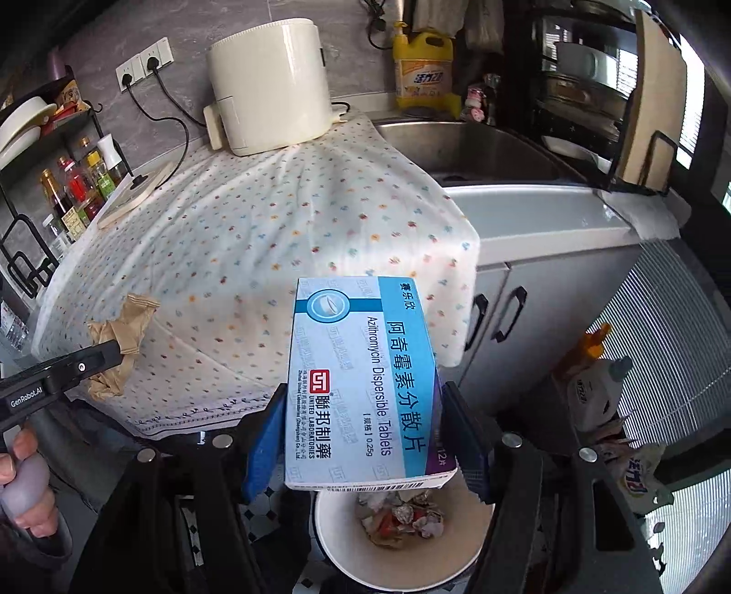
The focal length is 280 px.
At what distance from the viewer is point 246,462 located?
0.069m

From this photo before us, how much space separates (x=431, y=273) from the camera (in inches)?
9.69

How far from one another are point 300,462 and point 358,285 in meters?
0.091

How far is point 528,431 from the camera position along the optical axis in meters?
0.806

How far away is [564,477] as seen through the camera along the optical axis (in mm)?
56

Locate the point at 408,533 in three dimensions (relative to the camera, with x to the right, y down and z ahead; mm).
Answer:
(86, 433, 425)

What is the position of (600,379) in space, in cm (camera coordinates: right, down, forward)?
(57.6, 16.1, 49.4)

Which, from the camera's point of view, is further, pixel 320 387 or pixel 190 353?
pixel 190 353

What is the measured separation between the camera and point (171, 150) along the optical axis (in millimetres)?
540

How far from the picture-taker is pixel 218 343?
0.266m

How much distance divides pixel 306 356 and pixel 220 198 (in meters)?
0.343

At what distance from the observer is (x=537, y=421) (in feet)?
2.468

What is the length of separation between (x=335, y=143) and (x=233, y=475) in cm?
47.2

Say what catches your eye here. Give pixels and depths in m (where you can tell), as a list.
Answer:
- dotted white cloth [256, 246]: 0.255 m
- dish rack [590, 91]
- brown paper [121, 333]
- white bin [403, 548]: 0.397 m
- board [132, 197]
- cream appliance [269, 86]: 0.331 m

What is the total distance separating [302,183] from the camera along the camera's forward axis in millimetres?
327

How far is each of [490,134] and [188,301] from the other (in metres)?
0.624

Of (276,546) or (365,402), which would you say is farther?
(276,546)

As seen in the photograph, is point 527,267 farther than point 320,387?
Yes
